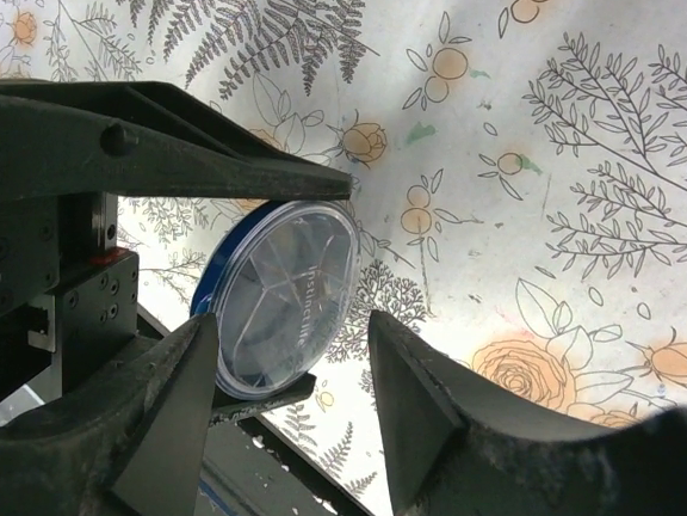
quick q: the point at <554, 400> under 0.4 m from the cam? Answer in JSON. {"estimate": true}
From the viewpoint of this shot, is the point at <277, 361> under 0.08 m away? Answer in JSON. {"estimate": false}
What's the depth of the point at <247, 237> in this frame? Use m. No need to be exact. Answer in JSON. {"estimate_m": 0.15}
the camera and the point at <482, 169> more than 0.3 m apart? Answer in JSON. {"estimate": false}
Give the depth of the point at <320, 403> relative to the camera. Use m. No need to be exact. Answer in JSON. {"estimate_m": 0.26}
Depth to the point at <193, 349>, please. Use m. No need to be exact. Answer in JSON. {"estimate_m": 0.11}
